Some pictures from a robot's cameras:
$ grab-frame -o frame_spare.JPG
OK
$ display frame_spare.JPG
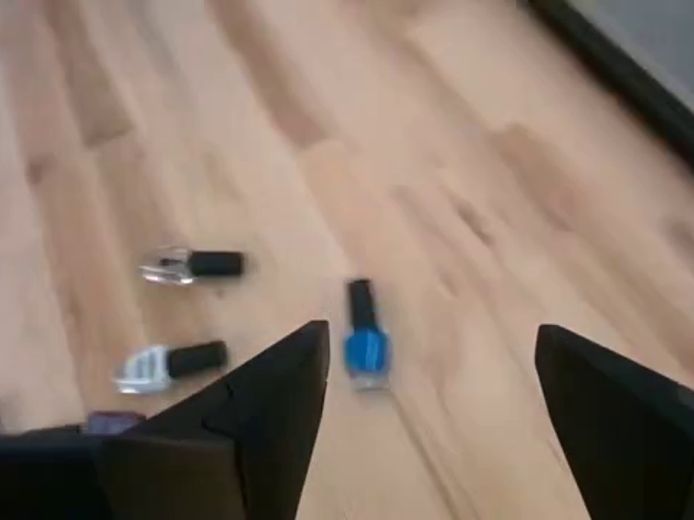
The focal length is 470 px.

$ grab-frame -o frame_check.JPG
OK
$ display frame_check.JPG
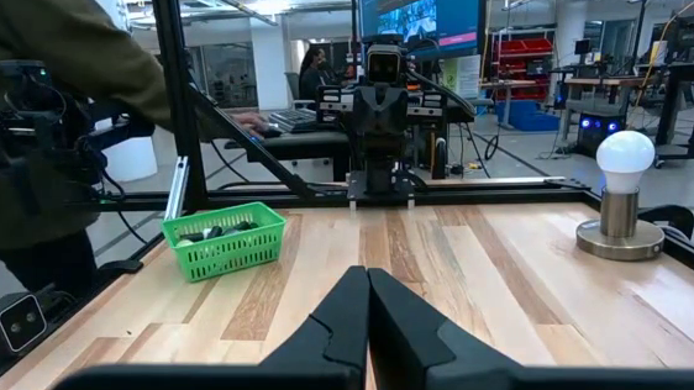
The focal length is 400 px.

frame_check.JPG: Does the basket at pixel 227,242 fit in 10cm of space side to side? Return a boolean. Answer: false
